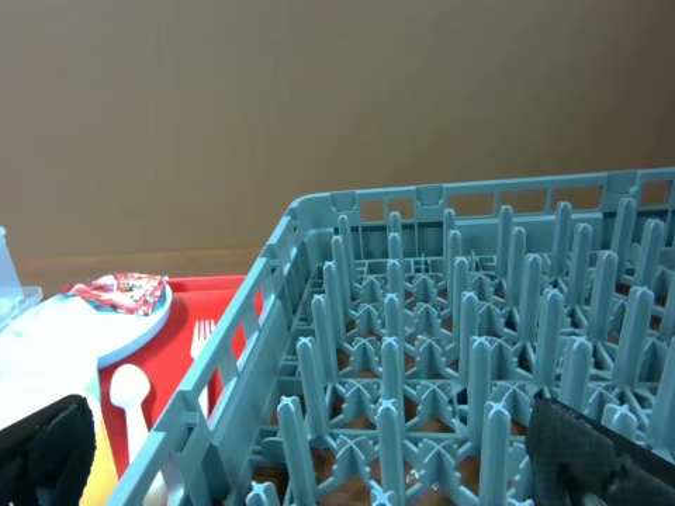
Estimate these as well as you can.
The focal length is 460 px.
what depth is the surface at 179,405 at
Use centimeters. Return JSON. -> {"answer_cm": 23.9}
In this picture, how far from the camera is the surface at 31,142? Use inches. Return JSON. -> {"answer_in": 25.3}
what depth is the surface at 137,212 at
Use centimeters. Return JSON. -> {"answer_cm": 67.5}
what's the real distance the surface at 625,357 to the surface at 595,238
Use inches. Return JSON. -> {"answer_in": 7.7}
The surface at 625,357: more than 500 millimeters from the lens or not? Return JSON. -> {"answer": false}
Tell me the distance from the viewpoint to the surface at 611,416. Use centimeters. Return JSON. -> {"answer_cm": 29.8}
